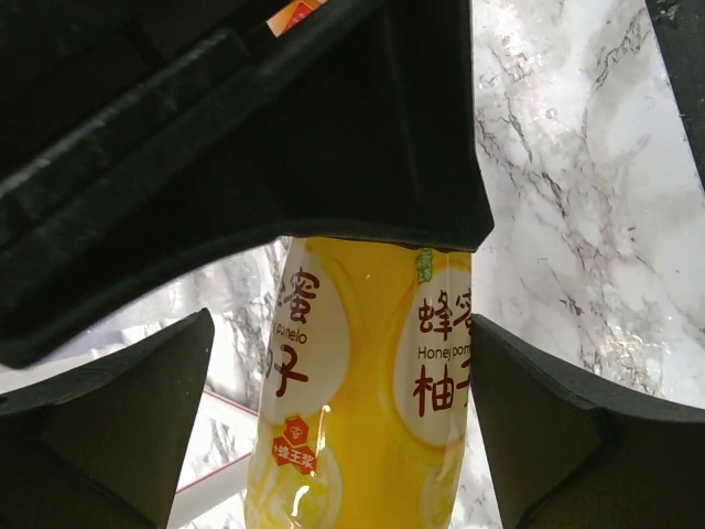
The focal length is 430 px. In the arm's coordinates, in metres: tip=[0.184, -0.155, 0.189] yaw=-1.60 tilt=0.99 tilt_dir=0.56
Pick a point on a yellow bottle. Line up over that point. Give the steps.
Yellow bottle: at (360, 429)
Spot straight below the gripper: (336, 324)
Error right in the picture ≈ 0.031 m
Error up in the picture ≈ -0.019 m
Picture right, in the arm's axes = (cos(yaw), sin(yaw)) = (cos(-1.60), sin(-1.60)) = (-0.029, -1.000)
Picture up, in the arm's axes = (-sin(yaw), cos(yaw)) = (1.000, -0.029)
Move = error right × picture right + error up × picture up = 0.031 × (-0.029, -1.000) + (-0.019) × (1.000, -0.029) = (-0.020, -0.030) m
New position = tip + move = (0.184, -0.155) + (-0.020, -0.030) = (0.164, -0.185) m
Distance to move = √((-0.020)² + (-0.030)²) = 0.036 m
Lined up before moving (within 0.02 m)? 0.036 ≥ 0.02, so no
